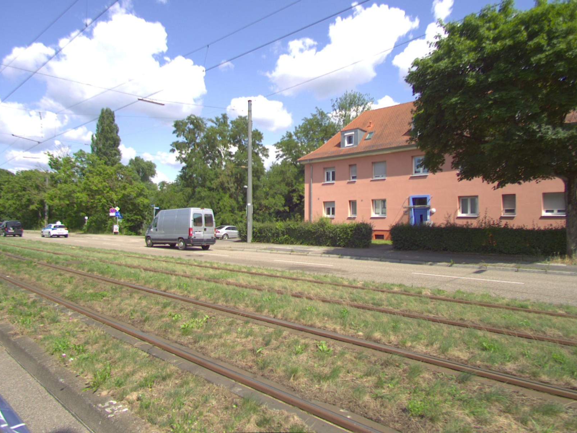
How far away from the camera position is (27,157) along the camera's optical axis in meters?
39.4

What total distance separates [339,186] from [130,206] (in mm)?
31333

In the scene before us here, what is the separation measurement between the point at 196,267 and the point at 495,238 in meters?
14.2

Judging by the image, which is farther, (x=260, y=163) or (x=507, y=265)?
(x=260, y=163)

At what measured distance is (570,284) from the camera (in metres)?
9.32

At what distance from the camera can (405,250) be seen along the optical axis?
1931cm

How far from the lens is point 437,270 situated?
12227 mm

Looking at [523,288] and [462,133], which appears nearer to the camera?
[523,288]

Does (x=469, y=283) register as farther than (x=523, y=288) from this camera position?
Yes

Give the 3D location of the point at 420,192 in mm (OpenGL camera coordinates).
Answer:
(9343, 1633, -25885)

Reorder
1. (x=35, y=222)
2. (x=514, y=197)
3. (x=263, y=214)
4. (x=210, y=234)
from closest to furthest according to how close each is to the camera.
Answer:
1. (x=210, y=234)
2. (x=514, y=197)
3. (x=263, y=214)
4. (x=35, y=222)

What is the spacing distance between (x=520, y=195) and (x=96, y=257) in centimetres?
2301

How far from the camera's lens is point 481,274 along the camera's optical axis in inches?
452

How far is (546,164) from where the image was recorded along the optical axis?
13520 mm

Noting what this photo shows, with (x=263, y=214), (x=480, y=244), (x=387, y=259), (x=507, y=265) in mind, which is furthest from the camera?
(x=263, y=214)

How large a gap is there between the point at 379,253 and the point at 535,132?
338 inches

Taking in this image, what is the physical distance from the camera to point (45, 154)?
189ft

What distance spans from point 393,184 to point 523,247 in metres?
11.5

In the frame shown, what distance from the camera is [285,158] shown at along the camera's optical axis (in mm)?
56828

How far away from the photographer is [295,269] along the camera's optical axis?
1148cm

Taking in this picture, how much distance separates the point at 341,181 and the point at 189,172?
2551cm

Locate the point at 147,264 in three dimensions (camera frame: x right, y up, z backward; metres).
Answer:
(-4.24, -1.41, -10.64)

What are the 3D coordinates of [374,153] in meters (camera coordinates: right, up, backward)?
(6.64, 4.70, -28.04)
